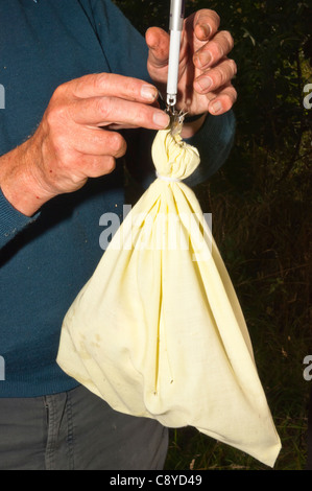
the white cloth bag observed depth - 64.7 cm.
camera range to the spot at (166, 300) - 64.7 cm.
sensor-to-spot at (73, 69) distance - 78.8 cm.
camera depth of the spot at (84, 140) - 59.9 cm.
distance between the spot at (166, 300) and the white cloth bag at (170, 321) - 1.9 cm.
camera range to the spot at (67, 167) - 61.3 cm.
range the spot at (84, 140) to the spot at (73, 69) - 21.7 cm.
